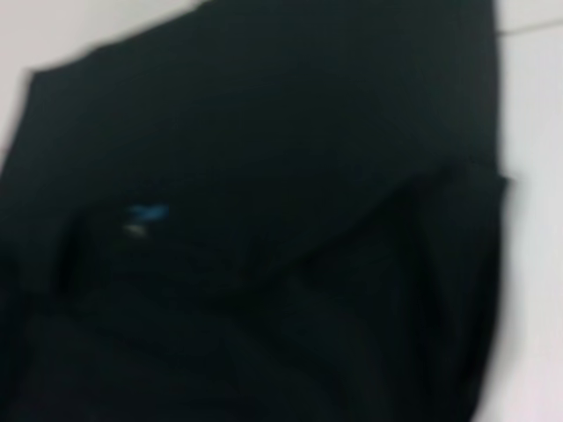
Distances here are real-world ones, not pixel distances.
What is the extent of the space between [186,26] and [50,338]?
0.310m

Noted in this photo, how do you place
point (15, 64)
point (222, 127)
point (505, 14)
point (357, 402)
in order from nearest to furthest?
point (357, 402)
point (505, 14)
point (222, 127)
point (15, 64)

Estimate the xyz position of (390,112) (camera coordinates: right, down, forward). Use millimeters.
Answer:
(68, -66, 354)

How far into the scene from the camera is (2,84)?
687mm

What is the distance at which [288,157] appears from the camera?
1.264 ft

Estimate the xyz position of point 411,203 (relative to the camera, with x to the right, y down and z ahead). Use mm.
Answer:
(74, -5, 317)

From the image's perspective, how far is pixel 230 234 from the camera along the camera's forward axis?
14.81 inches

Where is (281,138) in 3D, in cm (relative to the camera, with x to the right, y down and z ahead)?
(-0.4, -5.5, 39.7)

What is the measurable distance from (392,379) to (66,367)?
0.255 metres

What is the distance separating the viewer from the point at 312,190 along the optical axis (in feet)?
1.182

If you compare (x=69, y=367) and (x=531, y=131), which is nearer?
(x=531, y=131)

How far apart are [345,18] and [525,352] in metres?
0.277

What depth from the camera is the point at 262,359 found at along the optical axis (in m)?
0.325

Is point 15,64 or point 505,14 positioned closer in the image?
point 505,14

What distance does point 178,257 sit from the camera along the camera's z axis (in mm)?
393

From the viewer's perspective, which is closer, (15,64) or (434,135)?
(434,135)

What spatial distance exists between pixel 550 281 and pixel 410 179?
0.098 meters

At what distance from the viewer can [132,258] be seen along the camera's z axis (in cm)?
41.8

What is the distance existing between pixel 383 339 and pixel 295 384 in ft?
0.192

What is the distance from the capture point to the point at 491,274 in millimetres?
277

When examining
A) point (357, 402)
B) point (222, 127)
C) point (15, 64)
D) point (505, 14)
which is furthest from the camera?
point (15, 64)

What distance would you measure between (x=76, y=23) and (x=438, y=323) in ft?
1.918

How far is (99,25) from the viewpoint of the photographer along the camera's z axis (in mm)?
626
